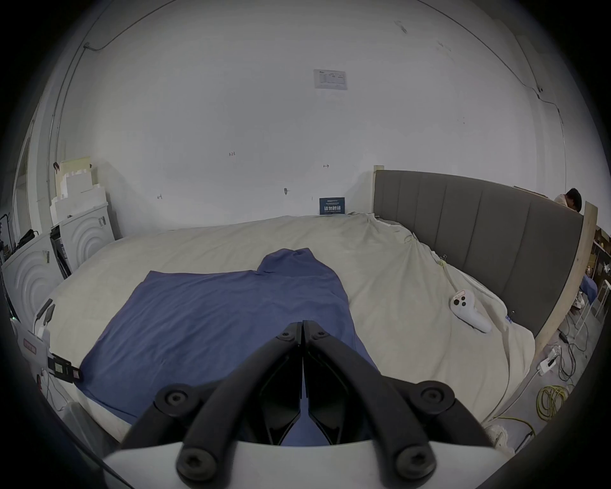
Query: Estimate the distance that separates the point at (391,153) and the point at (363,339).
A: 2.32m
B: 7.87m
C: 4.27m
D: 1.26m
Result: D
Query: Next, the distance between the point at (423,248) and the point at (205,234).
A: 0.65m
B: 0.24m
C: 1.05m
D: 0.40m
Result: C
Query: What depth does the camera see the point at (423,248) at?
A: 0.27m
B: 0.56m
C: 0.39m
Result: B
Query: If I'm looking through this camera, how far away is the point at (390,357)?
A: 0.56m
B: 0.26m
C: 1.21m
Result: B
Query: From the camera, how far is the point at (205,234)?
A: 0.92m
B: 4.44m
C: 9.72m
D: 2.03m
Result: A
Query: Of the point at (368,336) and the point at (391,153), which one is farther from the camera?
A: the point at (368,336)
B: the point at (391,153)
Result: B
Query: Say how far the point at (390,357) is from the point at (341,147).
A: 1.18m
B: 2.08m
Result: A
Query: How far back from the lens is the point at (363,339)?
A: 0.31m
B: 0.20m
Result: A
